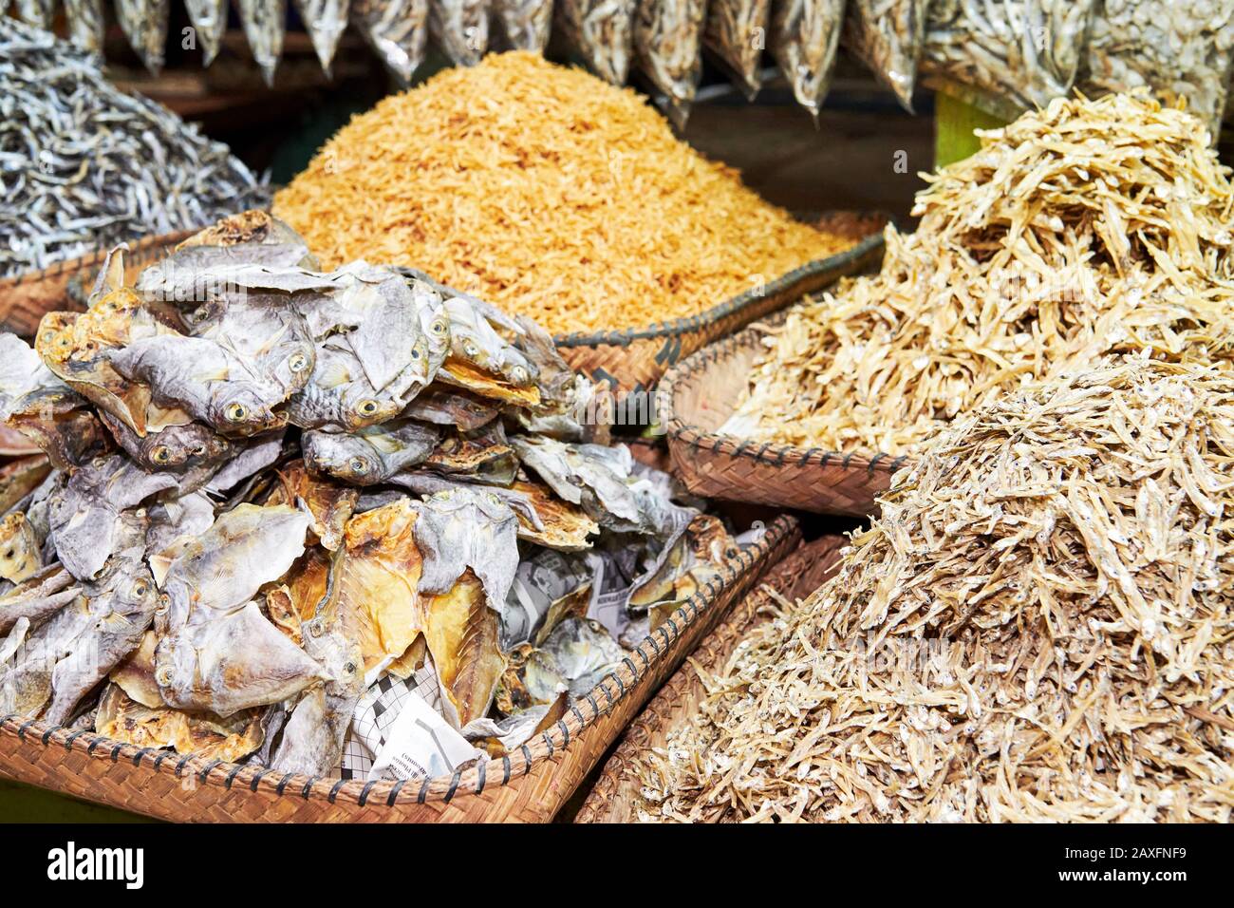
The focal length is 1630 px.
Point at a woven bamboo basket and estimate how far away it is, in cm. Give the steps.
Position in the image: (719, 321)
Endpoints: (578, 370), (881, 237)
Apparent size = √((881 - 578)² + (370 - 237)²) = 331 px
Physical size ≈ 26.0 cm
Depth = focal length · physical size / apparent size = 1630 · 26.0 / 331 = 128.0 cm
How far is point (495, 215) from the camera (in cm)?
132.5
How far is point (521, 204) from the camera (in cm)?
133.4
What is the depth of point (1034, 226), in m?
1.183
